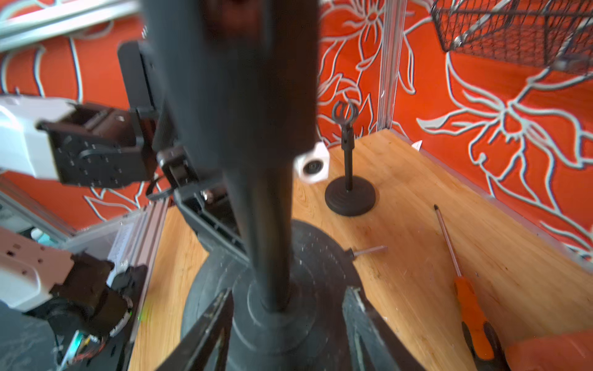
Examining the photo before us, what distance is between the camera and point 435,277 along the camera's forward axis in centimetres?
33.9

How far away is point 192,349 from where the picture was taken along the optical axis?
62 millimetres

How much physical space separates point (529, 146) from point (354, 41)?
16.64 inches

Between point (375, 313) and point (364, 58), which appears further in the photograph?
point (364, 58)

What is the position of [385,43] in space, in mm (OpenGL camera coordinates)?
(260, 347, -563)

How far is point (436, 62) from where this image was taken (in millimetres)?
472

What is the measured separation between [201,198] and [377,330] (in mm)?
131

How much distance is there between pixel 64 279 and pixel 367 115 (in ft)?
2.522

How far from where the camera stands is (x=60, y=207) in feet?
1.870

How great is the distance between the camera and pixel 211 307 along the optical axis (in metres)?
0.078

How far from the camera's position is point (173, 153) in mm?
158

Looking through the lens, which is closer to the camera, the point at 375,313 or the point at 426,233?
the point at 375,313

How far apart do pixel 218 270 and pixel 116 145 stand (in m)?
0.156

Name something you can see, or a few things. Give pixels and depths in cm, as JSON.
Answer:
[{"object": "small bolt", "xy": [369, 250], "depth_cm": 38.9}, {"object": "screwdriver", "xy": [468, 305], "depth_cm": 28.5}]

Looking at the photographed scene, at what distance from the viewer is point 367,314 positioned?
76 millimetres

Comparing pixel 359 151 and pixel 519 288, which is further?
pixel 359 151

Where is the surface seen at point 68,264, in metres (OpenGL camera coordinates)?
(-0.324, -0.113, -0.302)

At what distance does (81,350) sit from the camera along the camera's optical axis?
371mm
